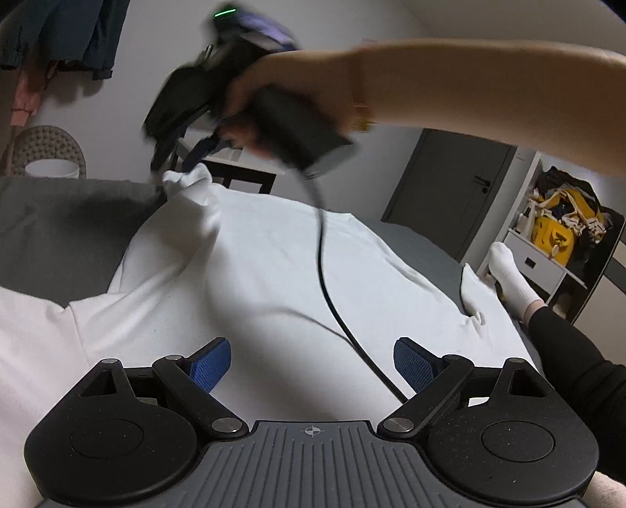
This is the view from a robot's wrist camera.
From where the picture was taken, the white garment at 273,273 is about 10.6in away.
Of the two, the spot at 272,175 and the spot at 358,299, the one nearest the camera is the spot at 358,299.
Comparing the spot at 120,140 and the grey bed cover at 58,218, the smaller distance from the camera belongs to the grey bed cover at 58,218.
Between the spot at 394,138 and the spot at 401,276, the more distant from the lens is the spot at 394,138.
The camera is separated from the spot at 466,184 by 87.2in.
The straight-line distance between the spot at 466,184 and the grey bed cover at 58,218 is 105.3in.
